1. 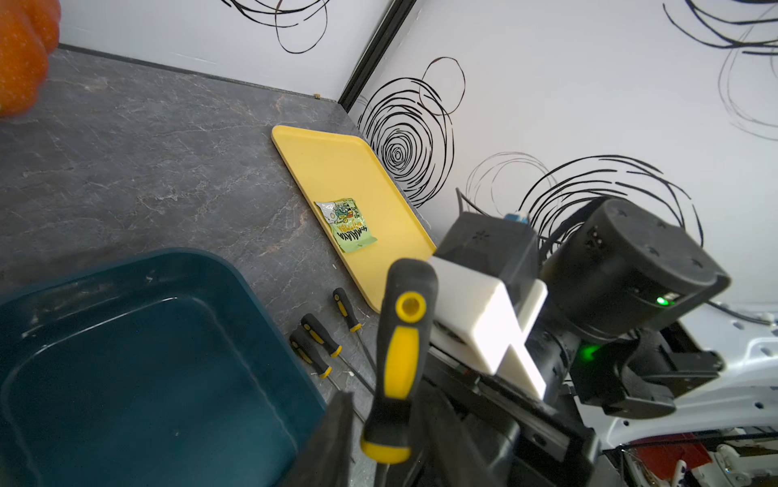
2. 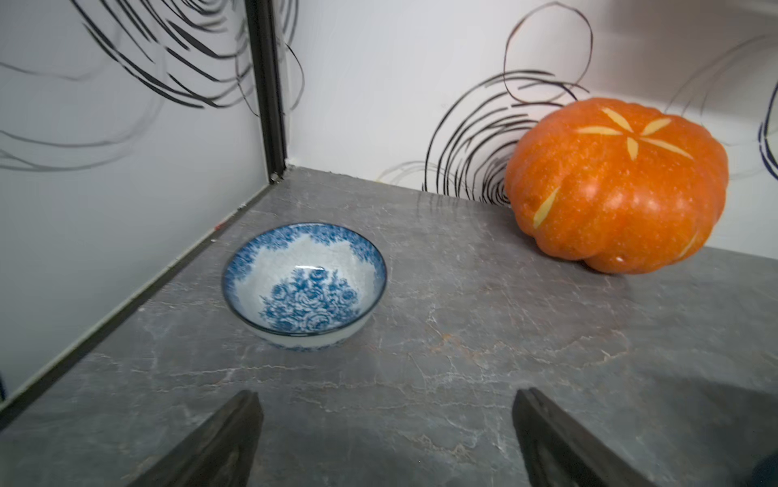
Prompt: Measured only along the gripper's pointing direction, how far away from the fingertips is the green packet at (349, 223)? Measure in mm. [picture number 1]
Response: 394 millimeters

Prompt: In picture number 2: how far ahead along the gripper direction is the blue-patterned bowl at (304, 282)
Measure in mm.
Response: 148 millimeters

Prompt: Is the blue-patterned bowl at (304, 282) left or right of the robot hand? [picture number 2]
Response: left

